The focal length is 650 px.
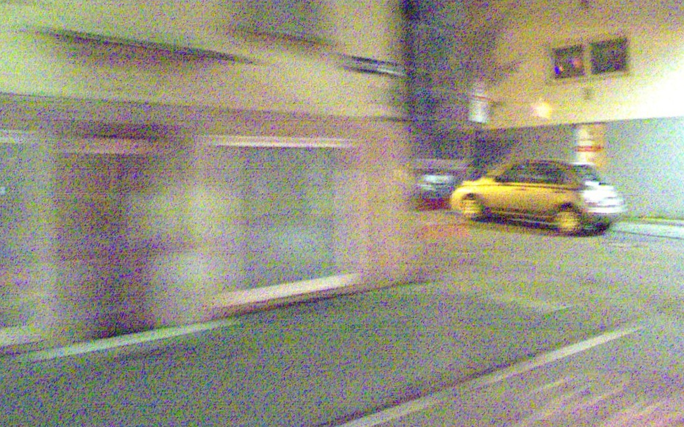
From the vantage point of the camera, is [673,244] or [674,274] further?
[673,244]

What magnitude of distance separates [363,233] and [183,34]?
306cm

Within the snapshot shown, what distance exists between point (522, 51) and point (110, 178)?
19917 mm

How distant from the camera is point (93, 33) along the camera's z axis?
4.87 metres

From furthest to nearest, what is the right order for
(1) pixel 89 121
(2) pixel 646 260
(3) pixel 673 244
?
(3) pixel 673 244, (2) pixel 646 260, (1) pixel 89 121

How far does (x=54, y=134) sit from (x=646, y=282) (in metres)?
7.27

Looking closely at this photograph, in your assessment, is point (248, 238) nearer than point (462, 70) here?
Yes

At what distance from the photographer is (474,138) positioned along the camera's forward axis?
24989mm

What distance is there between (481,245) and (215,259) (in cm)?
627

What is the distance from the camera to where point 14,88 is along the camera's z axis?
16.5ft

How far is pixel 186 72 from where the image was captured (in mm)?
6137

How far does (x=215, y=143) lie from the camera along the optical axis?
6.33 meters

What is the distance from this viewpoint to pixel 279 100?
693 cm

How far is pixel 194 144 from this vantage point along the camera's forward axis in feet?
20.2

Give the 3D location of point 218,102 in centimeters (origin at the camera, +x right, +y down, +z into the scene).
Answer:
(-123, -106, 639)

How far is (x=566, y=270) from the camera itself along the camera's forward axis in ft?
31.2

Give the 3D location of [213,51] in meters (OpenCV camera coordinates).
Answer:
(-1.11, -1.34, 5.49)

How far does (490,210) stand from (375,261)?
26.8 ft

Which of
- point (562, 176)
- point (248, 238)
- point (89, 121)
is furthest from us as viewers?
point (562, 176)

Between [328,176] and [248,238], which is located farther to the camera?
[328,176]

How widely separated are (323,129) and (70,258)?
2.97 metres

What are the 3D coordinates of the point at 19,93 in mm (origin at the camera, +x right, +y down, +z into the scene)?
(-2587, -923, 5045)

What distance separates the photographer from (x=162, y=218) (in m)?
6.33
